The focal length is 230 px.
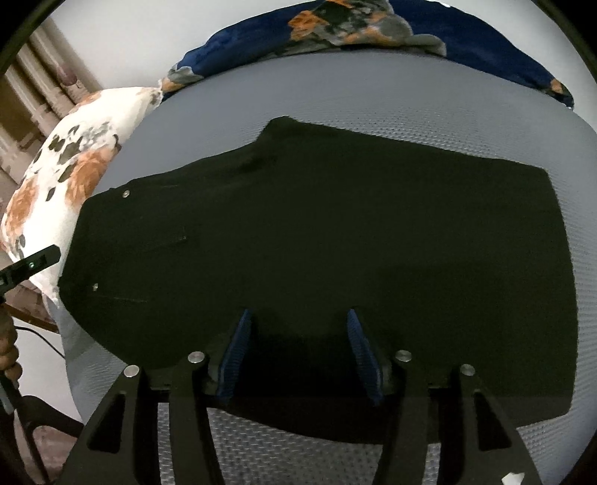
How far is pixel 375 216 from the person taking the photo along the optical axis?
0.143m

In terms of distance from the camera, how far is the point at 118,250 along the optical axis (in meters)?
0.182

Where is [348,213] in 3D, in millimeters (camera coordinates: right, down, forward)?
(34, -26, 148)

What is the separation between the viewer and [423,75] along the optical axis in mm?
217

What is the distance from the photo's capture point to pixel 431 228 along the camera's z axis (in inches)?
5.12

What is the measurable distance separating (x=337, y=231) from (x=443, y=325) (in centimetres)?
8.6

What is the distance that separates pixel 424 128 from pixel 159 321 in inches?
11.26

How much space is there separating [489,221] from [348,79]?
254mm

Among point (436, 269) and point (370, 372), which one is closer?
point (370, 372)

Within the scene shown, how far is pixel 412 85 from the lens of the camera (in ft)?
0.692

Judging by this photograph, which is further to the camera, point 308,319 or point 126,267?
point 126,267

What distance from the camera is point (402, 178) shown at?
5.92 inches

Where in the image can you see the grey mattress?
(410,97)

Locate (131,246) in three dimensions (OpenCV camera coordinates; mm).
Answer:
(-159, -6, 180)

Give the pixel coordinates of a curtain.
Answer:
(41, 78)

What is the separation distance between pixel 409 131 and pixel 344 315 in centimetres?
18.0

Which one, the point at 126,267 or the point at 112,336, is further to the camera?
the point at 126,267

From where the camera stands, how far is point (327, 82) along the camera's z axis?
25.0 cm

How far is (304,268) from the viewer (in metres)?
0.138
